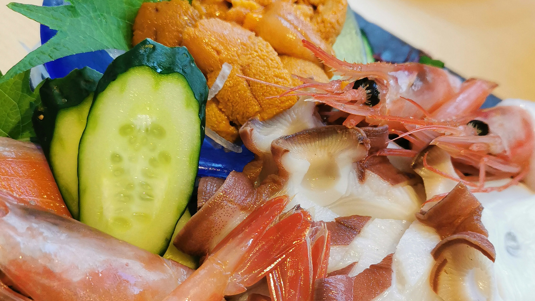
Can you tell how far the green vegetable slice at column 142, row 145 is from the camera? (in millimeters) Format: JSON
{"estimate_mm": 233}

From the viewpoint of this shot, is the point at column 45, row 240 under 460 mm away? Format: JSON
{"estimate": true}

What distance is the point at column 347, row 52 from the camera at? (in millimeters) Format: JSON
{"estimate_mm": 330}

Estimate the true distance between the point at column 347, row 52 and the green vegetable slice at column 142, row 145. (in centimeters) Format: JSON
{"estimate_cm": 12.3}

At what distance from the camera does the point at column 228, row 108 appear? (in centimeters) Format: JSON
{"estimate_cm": 27.2}

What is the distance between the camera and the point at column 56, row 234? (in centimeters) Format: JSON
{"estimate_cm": 21.5}

